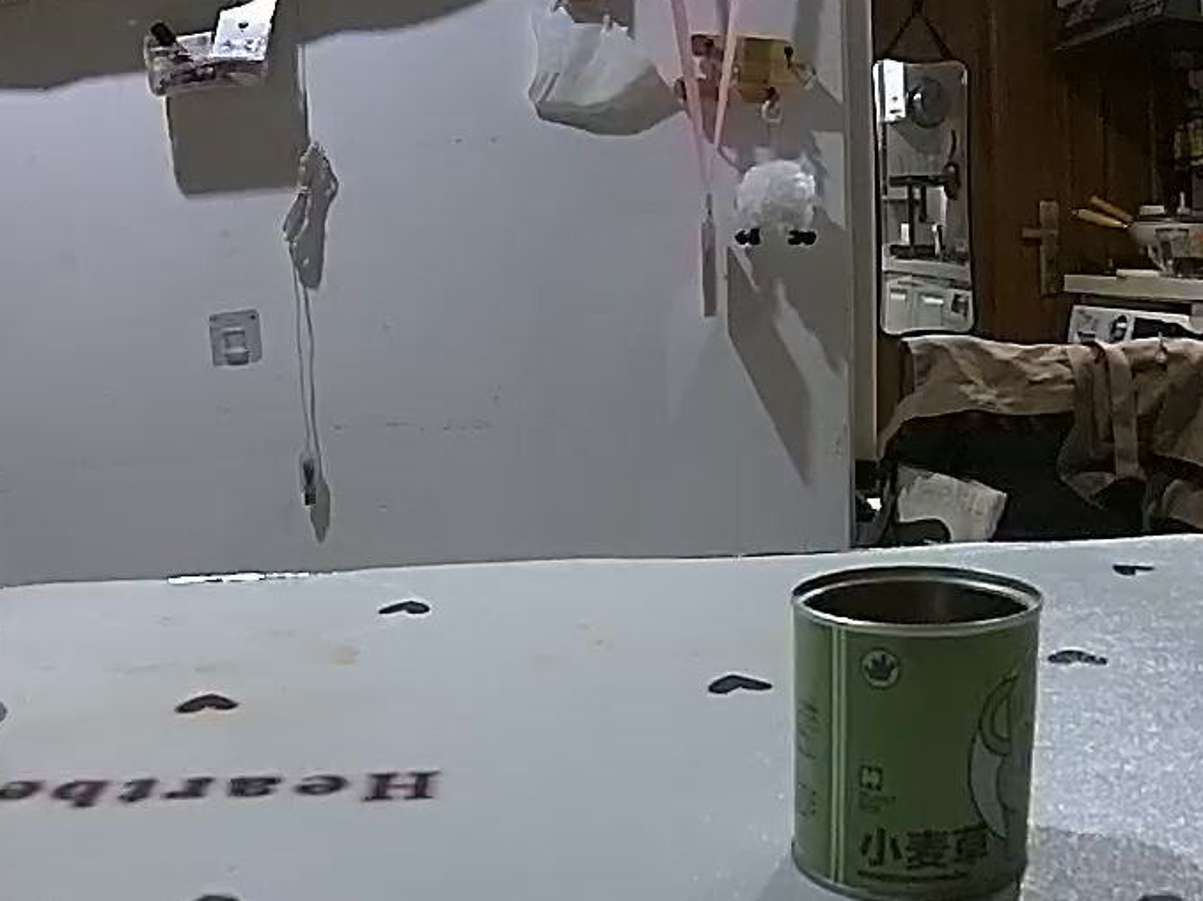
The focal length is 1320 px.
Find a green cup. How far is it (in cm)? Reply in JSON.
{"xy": [912, 674], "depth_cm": 34.3}
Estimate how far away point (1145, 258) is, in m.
3.201
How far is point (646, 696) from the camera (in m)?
0.540
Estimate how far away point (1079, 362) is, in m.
1.363
